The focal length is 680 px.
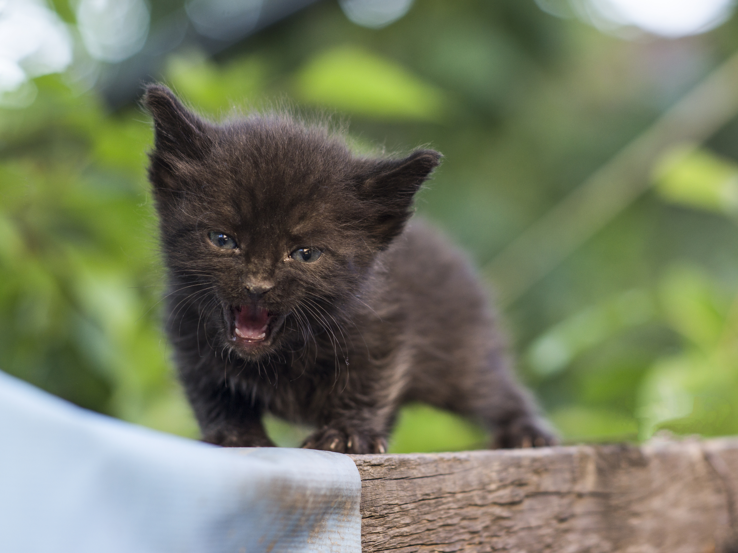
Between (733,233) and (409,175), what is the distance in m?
3.79

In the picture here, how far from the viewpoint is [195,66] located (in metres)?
2.64

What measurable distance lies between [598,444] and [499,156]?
2.76 metres

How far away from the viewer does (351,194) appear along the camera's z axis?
138cm

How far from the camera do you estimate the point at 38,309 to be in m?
2.47

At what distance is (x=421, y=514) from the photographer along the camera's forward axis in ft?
3.69

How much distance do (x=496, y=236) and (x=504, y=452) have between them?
273 cm

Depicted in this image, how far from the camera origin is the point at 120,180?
2.57m

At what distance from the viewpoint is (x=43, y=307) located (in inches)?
97.5

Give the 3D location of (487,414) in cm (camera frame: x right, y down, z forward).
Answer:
(37, 43, 210)

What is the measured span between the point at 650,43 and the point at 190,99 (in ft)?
10.6

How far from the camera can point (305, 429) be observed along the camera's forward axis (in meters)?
1.77

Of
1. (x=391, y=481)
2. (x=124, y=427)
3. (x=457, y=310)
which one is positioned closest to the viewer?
(x=124, y=427)

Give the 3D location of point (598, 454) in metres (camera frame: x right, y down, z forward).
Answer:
(0.52, 0.40, 1.52)

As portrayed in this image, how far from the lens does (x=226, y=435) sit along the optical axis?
4.67 feet

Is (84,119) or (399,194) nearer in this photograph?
(399,194)

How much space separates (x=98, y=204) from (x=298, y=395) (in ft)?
4.45

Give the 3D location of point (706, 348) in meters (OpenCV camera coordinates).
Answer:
(1.46, 0.31, 2.91)

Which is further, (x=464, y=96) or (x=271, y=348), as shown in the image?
(x=464, y=96)

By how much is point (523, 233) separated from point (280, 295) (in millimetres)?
2786

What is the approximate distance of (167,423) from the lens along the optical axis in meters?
2.49

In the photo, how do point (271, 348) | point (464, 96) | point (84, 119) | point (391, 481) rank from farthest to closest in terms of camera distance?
point (464, 96) → point (84, 119) → point (271, 348) → point (391, 481)
